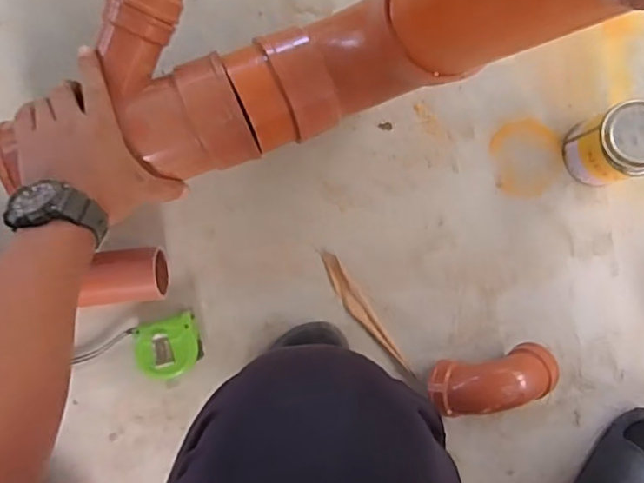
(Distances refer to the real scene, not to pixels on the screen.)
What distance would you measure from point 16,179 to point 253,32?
0.957ft

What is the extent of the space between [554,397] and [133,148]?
0.539 metres

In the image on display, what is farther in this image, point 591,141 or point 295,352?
point 591,141

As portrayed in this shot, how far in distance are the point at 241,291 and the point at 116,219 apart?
0.175 m

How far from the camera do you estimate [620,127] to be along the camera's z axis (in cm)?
56.3

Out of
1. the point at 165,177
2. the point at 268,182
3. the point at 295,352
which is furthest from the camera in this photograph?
the point at 268,182

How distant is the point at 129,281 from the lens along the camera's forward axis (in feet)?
1.965

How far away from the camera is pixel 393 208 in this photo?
0.665 meters

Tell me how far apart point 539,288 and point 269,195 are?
0.337 meters

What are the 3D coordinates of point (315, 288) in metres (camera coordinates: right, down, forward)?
(-0.003, 0.053, 0.659)

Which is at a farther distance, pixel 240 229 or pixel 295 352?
pixel 240 229

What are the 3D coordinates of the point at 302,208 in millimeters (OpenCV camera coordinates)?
(-19, -38, 652)

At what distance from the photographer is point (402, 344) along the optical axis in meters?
0.660

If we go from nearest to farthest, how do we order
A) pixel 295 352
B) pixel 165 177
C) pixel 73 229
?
pixel 295 352 < pixel 73 229 < pixel 165 177

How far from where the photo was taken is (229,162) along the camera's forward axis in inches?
23.47

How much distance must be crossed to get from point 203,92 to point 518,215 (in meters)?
0.377

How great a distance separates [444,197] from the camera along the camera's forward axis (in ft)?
2.184

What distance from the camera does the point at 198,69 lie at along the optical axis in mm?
558

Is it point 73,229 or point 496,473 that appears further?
point 496,473

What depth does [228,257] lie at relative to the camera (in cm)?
66.0

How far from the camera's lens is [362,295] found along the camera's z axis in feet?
2.166

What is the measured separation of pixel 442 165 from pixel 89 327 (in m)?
0.418

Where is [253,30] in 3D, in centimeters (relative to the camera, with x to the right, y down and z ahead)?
(-7.5, -24.3, 66.6)
